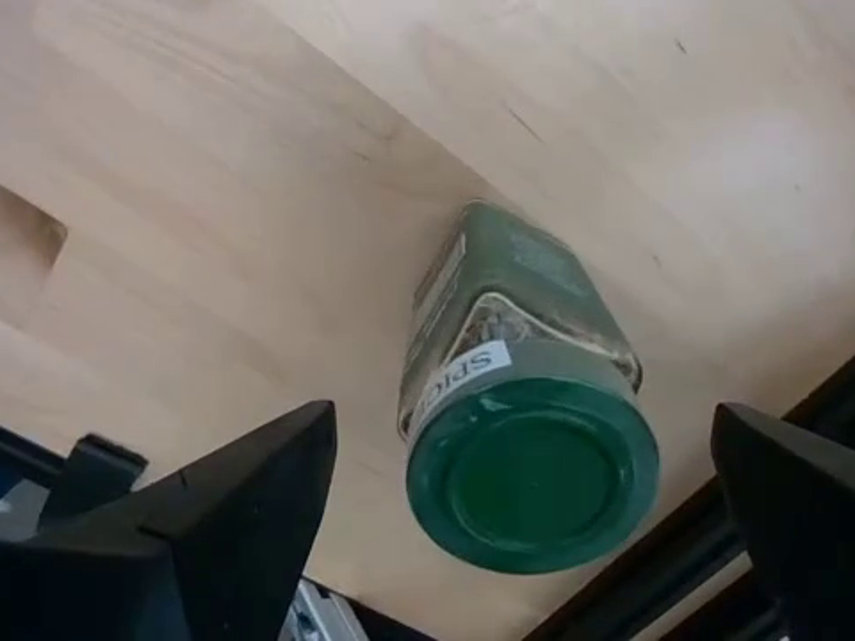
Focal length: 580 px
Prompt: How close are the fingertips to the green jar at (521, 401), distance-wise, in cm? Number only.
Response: 1.7

